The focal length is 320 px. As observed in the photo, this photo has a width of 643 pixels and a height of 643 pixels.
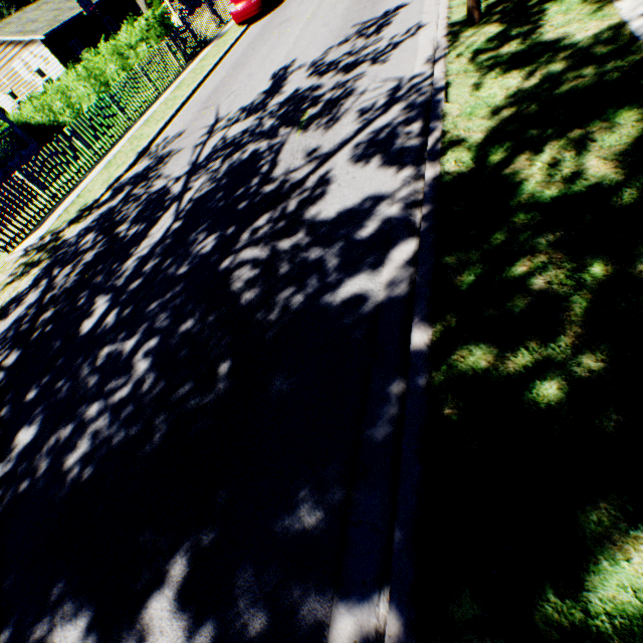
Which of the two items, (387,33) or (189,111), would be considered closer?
(387,33)

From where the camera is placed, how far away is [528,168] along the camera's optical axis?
3.04 m

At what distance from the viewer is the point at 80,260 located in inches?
278

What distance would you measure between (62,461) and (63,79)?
24112 millimetres

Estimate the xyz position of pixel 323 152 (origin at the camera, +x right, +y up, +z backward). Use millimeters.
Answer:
(24, 2732, -5188)

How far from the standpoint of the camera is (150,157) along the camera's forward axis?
962cm

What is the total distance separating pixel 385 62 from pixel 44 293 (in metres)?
8.35

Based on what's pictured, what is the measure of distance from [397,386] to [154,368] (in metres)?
2.97

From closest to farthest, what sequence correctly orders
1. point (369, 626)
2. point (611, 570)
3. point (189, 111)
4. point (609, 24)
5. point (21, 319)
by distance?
point (611, 570)
point (369, 626)
point (609, 24)
point (21, 319)
point (189, 111)

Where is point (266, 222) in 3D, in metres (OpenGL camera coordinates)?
(-0.80, 1.45, -4.70)

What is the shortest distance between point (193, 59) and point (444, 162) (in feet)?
61.6

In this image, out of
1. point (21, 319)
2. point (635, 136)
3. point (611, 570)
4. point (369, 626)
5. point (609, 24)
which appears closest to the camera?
point (611, 570)

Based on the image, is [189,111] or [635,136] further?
[189,111]

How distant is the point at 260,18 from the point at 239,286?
17941 millimetres

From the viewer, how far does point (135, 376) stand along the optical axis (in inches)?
157

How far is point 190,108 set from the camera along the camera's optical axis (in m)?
11.0

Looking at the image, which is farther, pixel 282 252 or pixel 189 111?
pixel 189 111

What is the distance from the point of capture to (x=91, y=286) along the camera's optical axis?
6016mm

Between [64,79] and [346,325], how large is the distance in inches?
992

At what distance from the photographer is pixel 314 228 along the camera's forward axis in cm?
413

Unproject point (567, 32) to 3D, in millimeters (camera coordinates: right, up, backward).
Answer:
(3055, 3592, -3998)

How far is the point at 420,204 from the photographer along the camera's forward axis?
357 cm

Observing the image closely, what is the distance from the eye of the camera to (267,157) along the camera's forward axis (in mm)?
5969
